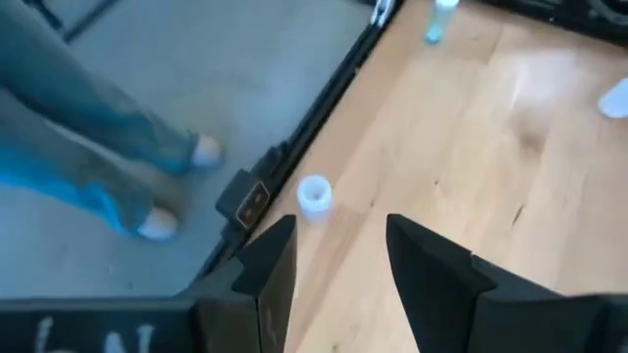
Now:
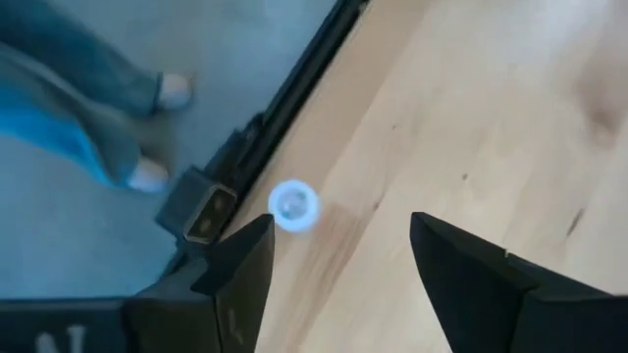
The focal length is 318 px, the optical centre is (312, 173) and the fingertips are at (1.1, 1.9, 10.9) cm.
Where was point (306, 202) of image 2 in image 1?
[325, 191]
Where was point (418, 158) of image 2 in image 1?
[401, 170]
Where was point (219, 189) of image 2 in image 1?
[261, 186]
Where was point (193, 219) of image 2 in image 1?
[243, 204]
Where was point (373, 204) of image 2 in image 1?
[370, 203]
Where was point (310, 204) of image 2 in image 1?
[327, 193]
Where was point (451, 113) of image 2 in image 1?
[423, 139]
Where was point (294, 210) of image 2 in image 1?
[316, 194]
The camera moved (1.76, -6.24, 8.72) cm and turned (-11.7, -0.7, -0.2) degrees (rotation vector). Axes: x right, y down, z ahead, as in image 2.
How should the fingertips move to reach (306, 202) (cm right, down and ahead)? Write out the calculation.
Match in image 1: (325, 191)
Lens distortion: small
Without the rotation = (325, 191) rotated by (11.7, 0.7, 0.2) degrees = (329, 126)
Shift in y = 126 - 202 = -76 px
Pixels from centre = 126 - 173 = -47 px
Depth = (focal length * move down - pixels from centre * move ahead) / shift = (318 * (-6.24) - (-47) * 8.72) / (-76) = (-1984.32 - (-409.84)) / (-76) = -1574.48 / (-76) = 20.7 cm
Right of the camera = (x - centre x) * depth / focal length = (306 - 312) * 20.7 / 318 = -0.4 cm
Down from the camera = (y - centre y) * depth / focal length = (202 - 173) * 20.7 / 318 = 1.9 cm
From the fingertips = (right, down, depth) - fingertips = (-0.4, 1.9, 20.7) - (1.1, 1.9, 10.9) = (-1.5, 0.0, 9.8) cm
Between the fingers? no
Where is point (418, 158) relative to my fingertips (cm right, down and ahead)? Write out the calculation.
Match in image 1: (401, 170)
Lens distortion: small
Without the rotation = (401, 170) rotated by (11.7, 0.7, 0.2) degrees = (407, 104)
Shift in y = 104 - 158 = -54 px
Pixels from centre = 104 - 173 = -69 px
Depth = (focal length * move down - pixels from centre * move ahead) / shift = (318 * (-6.24) - (-69) * 8.72) / (-54) = (-1984.32 - (-601.68)) / (-54) = -1382.64 / (-54) = 25.6 cm
Right of the camera = (x - centre x) * depth / focal length = (418 - 312) * 25.6 / 318 = 8.5 cm
Down from the camera = (y - centre y) * depth / focal length = (158 - 173) * 25.6 / 318 = -1.2 cm
From the fingertips = (right, down, depth) - fingertips = (8.5, -1.2, 25.6) - (1.1, 1.9, 10.9) = (7.4, -3.1, 14.7) cm
Between the fingers? no
